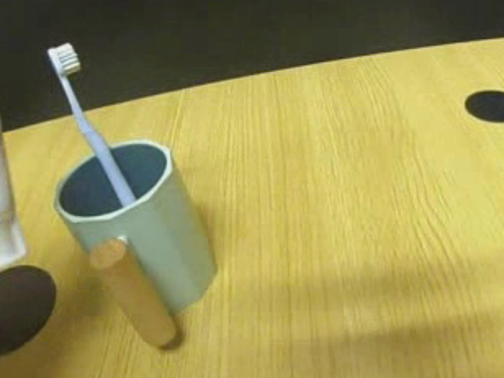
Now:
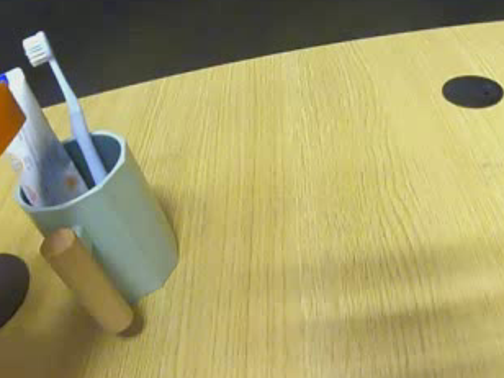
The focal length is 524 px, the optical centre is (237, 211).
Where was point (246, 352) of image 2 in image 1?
[291, 363]
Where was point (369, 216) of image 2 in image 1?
[404, 228]
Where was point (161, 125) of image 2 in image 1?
[189, 136]
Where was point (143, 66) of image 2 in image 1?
[173, 77]
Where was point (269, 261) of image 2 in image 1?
[308, 272]
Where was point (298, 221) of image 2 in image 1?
[335, 233]
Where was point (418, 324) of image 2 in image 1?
[460, 333]
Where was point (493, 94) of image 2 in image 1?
out of view
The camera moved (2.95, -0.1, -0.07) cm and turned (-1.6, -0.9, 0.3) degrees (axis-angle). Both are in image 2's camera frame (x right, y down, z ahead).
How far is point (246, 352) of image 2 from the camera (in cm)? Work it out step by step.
In image 1: (291, 363)
Lens distortion: too large to triangulate
Depth by eye: about 27.6 cm
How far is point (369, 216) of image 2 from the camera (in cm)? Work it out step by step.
In image 1: (404, 228)
Lens distortion: too large to triangulate
Depth by eye: about 32.6 cm
